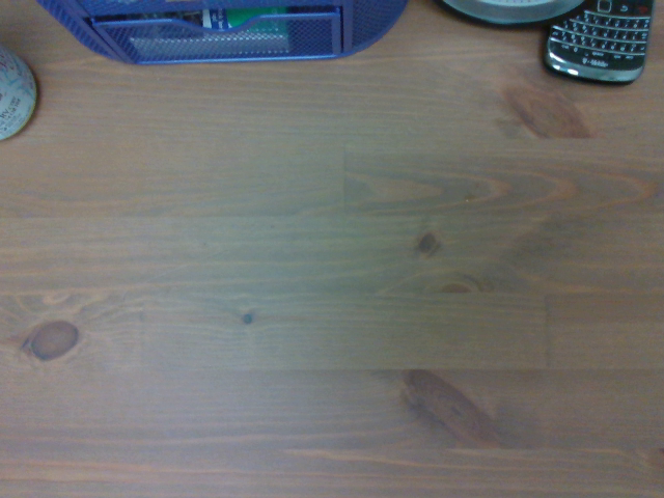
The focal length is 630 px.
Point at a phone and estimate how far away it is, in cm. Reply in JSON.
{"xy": [605, 40], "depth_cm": 36.8}
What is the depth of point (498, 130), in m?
0.379
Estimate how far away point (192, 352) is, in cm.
37.0
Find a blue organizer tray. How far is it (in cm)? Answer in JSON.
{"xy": [240, 31], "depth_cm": 35.2}
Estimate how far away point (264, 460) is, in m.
0.364
